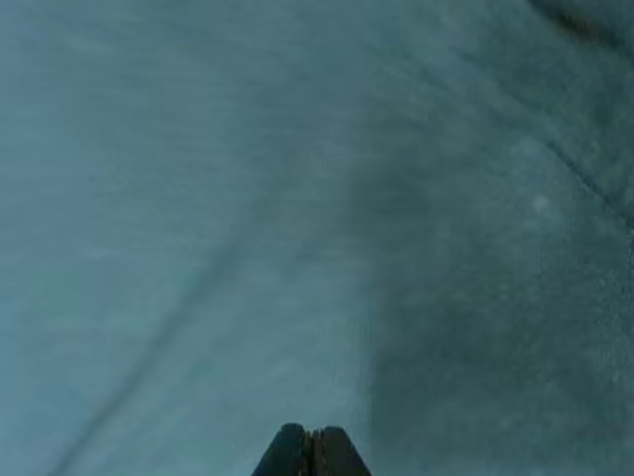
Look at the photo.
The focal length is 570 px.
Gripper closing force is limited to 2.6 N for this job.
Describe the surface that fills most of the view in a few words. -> A blurry, blue-grey surface
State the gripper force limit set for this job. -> 2.6 N
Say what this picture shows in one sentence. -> A dim, blurry close-up of a blue-grey surface with soft shadows and dark lines, with the dark tips of a gripper at the bottom edge.
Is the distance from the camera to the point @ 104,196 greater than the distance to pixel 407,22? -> Yes.
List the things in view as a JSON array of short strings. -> ["blurry blue-grey surface", "dark gripper tips", "dark brownish object at the top right corner"]
